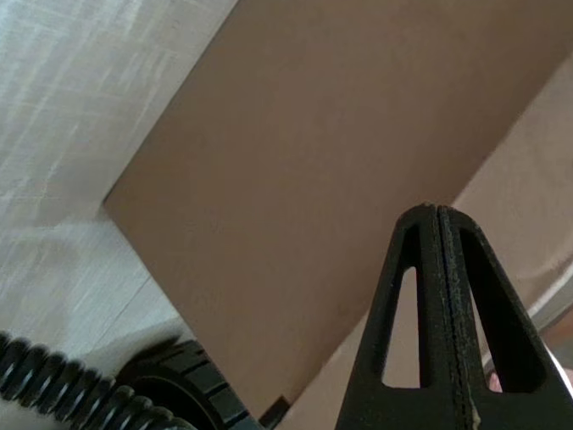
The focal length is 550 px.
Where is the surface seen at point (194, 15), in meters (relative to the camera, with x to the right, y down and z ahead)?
(-0.029, -0.065, 0.192)

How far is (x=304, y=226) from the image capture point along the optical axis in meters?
0.183

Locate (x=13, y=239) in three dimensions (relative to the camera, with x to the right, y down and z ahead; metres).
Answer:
(-0.099, 0.010, 0.226)

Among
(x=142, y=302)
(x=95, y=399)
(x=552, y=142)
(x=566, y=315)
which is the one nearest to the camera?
(x=552, y=142)

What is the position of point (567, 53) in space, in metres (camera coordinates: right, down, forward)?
(0.074, -0.043, 0.138)

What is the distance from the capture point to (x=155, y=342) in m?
0.401

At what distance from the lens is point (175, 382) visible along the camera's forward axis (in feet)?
1.246

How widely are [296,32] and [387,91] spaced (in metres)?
0.039

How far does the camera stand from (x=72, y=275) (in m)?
0.269

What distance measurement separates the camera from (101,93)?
0.195 metres

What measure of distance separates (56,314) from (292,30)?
0.606 feet

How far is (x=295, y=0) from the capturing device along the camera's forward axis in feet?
0.609

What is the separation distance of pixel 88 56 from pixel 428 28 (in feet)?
0.332

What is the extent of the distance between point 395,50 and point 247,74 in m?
0.055

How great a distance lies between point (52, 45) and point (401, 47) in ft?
0.322

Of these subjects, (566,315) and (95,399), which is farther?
(566,315)

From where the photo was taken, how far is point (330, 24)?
0.584 feet

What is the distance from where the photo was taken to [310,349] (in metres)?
0.182

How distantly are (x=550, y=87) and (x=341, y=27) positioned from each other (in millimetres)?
68

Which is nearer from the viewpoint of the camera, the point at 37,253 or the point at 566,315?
the point at 37,253

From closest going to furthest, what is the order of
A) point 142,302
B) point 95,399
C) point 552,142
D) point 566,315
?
point 552,142, point 95,399, point 142,302, point 566,315

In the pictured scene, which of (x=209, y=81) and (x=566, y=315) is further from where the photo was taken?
(x=566, y=315)

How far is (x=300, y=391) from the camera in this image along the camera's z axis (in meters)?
0.185
